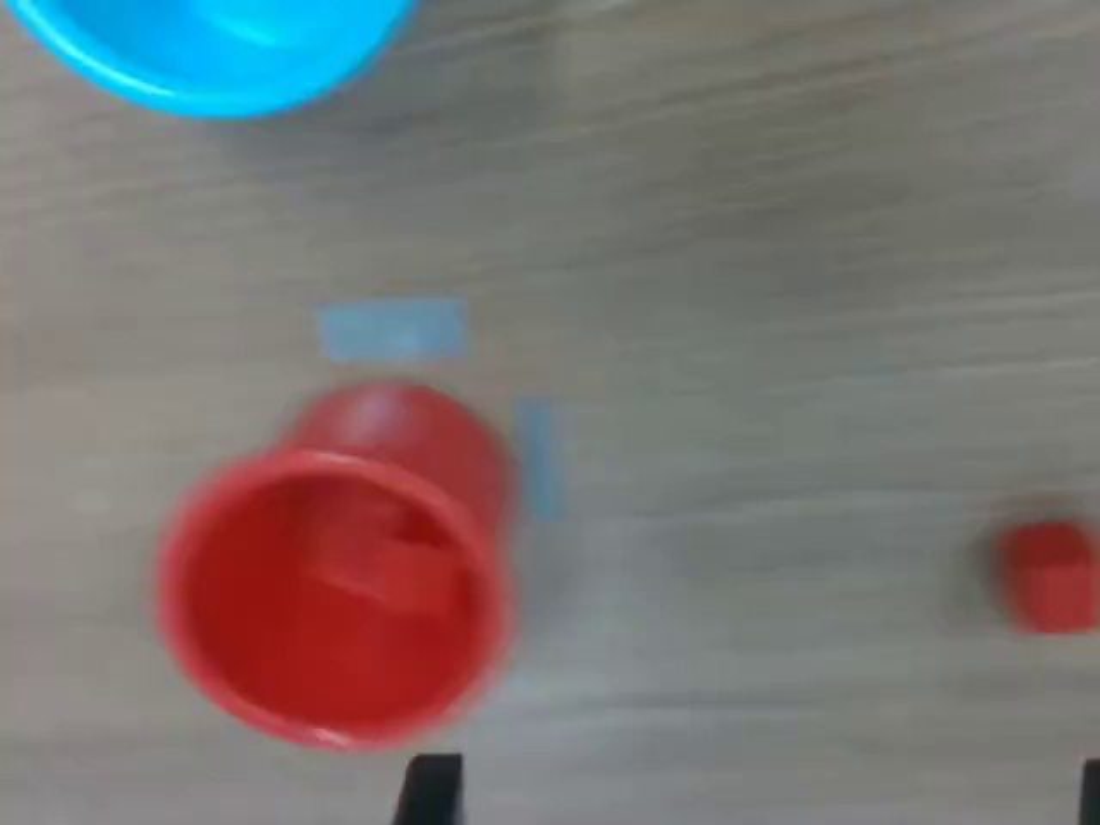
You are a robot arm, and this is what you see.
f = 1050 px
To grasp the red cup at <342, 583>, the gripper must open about 9.1 cm.
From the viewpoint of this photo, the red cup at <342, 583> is 34.8 cm away.
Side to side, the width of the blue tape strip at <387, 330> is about 2.0 cm.
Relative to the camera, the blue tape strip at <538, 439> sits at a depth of 33.5 cm.
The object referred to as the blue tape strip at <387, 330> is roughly 4.5 cm long.
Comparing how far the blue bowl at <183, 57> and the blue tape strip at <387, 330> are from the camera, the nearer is the blue bowl.
